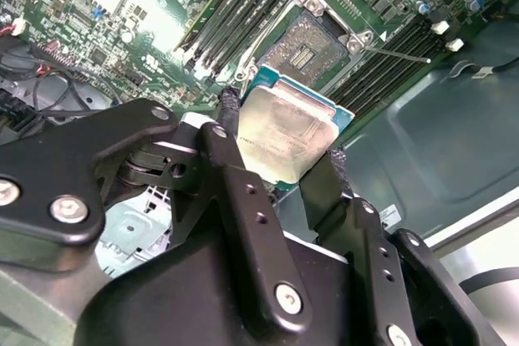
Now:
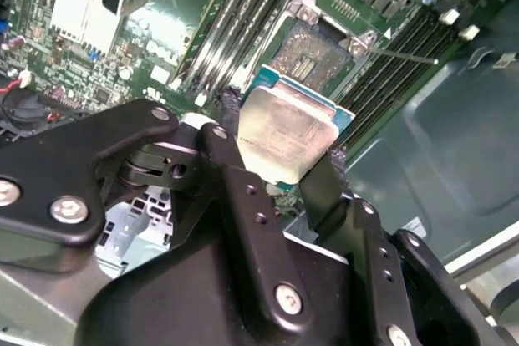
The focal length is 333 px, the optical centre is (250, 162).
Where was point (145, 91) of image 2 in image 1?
[144, 58]
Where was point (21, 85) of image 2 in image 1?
[13, 33]
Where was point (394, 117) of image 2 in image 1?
[379, 116]
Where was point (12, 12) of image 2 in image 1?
out of view
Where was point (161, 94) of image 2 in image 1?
[160, 64]
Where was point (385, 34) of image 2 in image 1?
[381, 36]
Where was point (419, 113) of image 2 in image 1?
[401, 114]
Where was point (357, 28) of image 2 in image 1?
[356, 27]
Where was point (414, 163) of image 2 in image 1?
[394, 157]
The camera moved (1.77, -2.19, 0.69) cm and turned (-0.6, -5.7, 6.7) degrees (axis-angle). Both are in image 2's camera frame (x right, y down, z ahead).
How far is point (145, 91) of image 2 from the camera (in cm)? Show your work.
Same point in image 1: (144, 58)
Lens distortion: small
Without the rotation = (144, 58) rotated by (0.6, 5.7, -6.7) degrees = (168, 68)
Disparity in x = 168 - 145 = 23 px
Pixels from centre = 168 - 250 = -82 px
Depth = (focal length * move right - pixels from centre * move ahead) / disparity = (333 * 1.77 - (-82) * 0.69) / 23 = (589.41 - (-56.58)) / 23 = 645.99 / 23 = 28.1 cm
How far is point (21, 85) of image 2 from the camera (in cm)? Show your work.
Same point in image 1: (13, 33)
Lens distortion: small
Without the rotation = (13, 33) rotated by (0.6, 5.7, -6.7) degrees = (47, 62)
Disparity in x = 47 - 21 = 26 px
Pixels from centre = 47 - 250 = -203 px
Depth = (focal length * move right - pixels from centre * move ahead) / disparity = (333 * 1.77 - (-203) * 0.69) / 26 = (589.41 - (-140.07)) / 26 = 729.48 / 26 = 28.1 cm
